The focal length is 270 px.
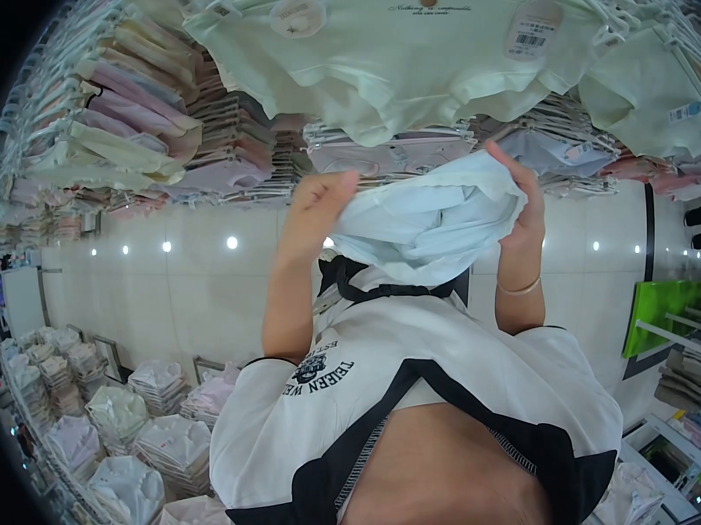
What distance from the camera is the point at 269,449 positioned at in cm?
16.4

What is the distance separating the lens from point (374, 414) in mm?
175

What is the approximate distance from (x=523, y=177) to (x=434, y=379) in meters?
0.178

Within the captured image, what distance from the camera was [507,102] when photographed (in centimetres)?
19.3

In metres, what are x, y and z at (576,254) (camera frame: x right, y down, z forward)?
(1.249, -0.052, 1.110)

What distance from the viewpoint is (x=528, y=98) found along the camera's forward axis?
0.605 ft

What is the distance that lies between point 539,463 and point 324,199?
24.9cm

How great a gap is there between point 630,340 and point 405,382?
2239 millimetres

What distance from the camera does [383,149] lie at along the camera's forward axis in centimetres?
43.8

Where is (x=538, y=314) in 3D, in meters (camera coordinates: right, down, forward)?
(0.238, 0.067, 0.278)

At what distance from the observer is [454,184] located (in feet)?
0.595

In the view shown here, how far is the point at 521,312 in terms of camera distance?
0.903ft

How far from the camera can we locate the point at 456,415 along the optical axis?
17.3cm

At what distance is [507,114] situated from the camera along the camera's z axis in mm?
215

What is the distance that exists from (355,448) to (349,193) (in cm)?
18.4

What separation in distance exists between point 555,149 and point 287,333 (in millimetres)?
585

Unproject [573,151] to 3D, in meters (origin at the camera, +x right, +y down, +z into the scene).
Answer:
(0.461, -0.245, 0.386)

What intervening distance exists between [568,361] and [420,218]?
0.217 m
